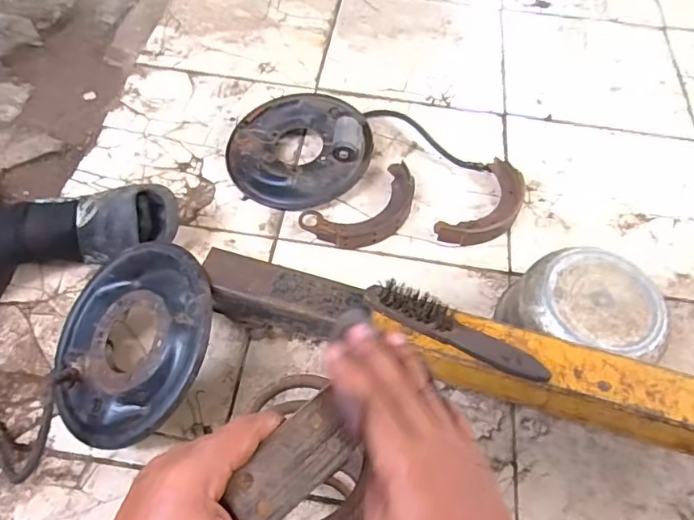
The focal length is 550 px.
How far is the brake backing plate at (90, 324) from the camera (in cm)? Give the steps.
Edge pixels: (187, 251), (75, 437)
Physical size across the view ≈ 29.5 cm
Size in pixels = √((187 - 75)² + (437 - 251)²) = 217 px
Distance from the camera = focal length · physical size / size in pixels = 550 · 29.5 / 217 = 74.8 cm
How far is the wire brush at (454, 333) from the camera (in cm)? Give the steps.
Edge pixels: (366, 288), (551, 374)
Physical size across the view ≈ 24.6 cm
Size in pixels = √((551 - 366)² + (374 - 288)²) = 204 px
Distance from the camera = focal length · physical size / size in pixels = 550 · 24.6 / 204 = 66.3 cm
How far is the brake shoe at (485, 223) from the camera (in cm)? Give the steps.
Edge pixels: (508, 162), (439, 241)
Physical size across the view ≈ 19.0 cm
Size in pixels = √((508 - 439)² + (241 - 162)²) = 105 px
Distance from the camera = focal length · physical size / size in pixels = 550 · 19.0 / 105 = 99.5 cm
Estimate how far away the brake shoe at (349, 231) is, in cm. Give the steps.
Edge pixels: (302, 228), (409, 171)
Physical size across the view ≈ 22.0 cm
Size in pixels = √((409 - 302)² + (228 - 171)²) = 121 px
Distance from the camera = focal length · physical size / size in pixels = 550 · 22.0 / 121 = 100.0 cm
